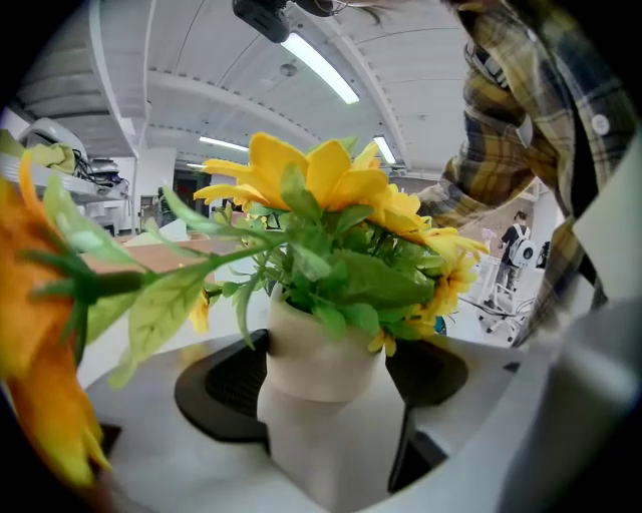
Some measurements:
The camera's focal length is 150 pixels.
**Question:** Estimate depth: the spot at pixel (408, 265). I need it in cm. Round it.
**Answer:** About 9 cm.

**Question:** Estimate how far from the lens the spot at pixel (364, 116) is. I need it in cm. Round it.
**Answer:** It's roughly 212 cm from the lens.

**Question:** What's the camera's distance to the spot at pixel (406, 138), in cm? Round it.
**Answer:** 248 cm, roughly.

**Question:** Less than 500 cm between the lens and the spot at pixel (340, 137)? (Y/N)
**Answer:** Y.

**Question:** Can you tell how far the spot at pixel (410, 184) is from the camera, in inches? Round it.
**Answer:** I'd estimate 148 in.

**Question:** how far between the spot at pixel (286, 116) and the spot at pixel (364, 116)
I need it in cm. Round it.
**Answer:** About 151 cm, straight-line.

